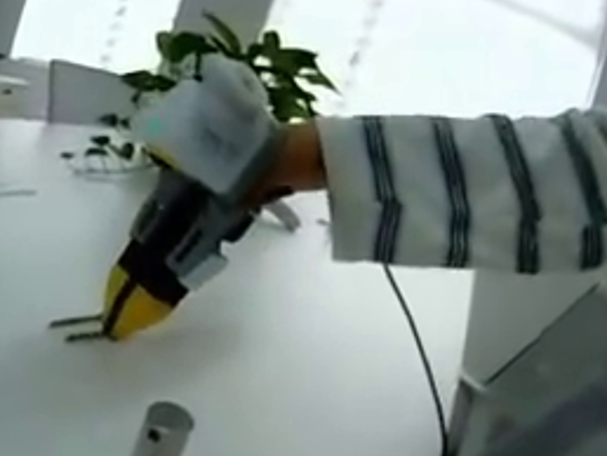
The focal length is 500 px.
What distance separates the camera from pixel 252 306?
1.629 feet

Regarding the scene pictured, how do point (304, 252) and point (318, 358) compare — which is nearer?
point (318, 358)

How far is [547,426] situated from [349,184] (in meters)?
0.212

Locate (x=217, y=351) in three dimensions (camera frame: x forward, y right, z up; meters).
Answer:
(0.377, -0.067, -0.097)

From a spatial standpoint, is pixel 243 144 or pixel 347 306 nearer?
pixel 243 144

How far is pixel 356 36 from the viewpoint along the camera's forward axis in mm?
2552

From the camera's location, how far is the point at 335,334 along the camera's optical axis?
1.713ft

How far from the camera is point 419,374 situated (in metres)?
0.525

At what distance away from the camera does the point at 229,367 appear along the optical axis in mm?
359

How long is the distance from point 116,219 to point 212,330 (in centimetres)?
26.1

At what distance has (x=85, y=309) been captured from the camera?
0.352 meters

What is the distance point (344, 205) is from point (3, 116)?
3.141 metres

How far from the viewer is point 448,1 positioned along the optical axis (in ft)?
7.763

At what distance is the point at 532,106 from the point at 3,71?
3.782m

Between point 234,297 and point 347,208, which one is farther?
point 234,297

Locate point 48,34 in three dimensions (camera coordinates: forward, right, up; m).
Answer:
(3.431, -1.852, 1.681)

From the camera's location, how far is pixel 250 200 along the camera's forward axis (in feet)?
1.037

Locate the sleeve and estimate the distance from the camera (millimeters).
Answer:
(504,212), 325 millimeters
